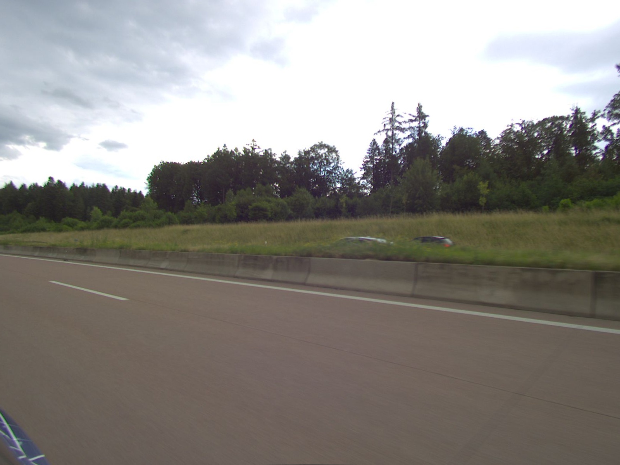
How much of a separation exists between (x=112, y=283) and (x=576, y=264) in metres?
12.9

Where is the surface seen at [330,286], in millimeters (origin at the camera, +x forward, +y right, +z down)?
(10838, 577, 1488)

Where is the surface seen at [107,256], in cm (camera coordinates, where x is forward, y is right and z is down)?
(2207, -1153, 133)

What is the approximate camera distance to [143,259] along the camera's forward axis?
1902 centimetres

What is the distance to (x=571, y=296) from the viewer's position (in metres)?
7.14

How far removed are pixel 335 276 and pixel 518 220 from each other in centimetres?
2815

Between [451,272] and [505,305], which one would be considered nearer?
[505,305]

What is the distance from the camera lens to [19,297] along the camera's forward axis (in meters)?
9.74

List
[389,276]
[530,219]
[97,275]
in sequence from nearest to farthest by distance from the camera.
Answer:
1. [389,276]
2. [97,275]
3. [530,219]

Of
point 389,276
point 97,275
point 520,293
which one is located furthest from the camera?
point 97,275

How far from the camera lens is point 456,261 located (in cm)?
894

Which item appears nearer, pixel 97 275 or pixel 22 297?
pixel 22 297

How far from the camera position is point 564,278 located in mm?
7238

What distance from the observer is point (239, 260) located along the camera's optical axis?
1395 cm

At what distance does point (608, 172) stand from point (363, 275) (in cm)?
6680

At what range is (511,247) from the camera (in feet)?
29.7

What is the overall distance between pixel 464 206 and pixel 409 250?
177ft

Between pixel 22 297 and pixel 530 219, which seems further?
pixel 530 219

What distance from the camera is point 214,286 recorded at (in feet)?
38.5

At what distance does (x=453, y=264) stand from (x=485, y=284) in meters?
0.83

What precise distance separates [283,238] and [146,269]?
29.3m

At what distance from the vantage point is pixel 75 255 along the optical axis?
25617 mm

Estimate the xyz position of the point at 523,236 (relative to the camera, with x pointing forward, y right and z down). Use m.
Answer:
(30.03, 16.66, 0.29)
